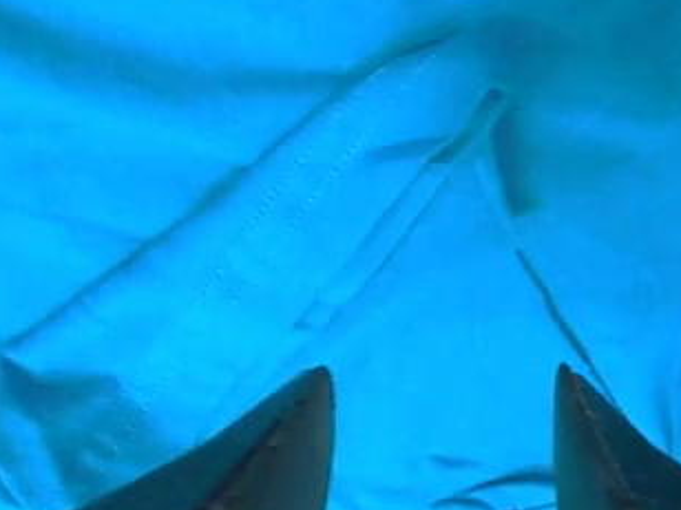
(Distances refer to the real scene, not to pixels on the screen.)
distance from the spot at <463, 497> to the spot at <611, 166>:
11.9 centimeters
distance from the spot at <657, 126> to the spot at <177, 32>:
10.9 centimeters
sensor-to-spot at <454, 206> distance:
21.0 centimeters
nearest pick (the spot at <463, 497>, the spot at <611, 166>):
the spot at <611, 166>
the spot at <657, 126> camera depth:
19.5 centimeters
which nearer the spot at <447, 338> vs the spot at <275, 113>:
the spot at <275, 113>
